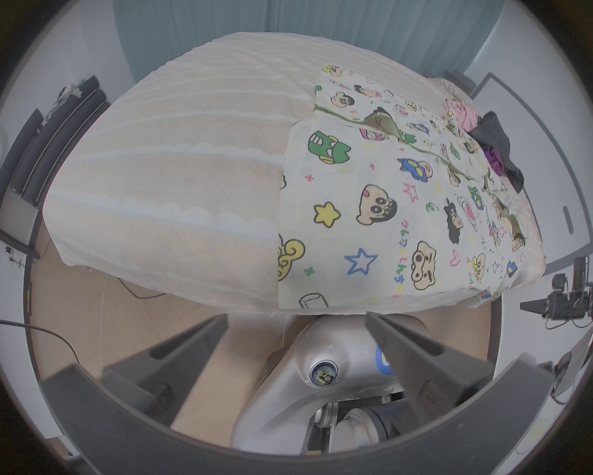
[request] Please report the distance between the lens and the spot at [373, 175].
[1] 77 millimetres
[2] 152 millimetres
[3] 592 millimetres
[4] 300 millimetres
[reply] [2] 152 millimetres
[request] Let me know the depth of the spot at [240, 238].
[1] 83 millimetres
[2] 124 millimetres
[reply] [2] 124 millimetres
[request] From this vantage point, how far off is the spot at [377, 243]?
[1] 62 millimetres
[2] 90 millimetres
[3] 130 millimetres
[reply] [3] 130 millimetres
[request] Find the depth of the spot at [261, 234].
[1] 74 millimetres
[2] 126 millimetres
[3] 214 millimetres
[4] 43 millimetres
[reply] [2] 126 millimetres
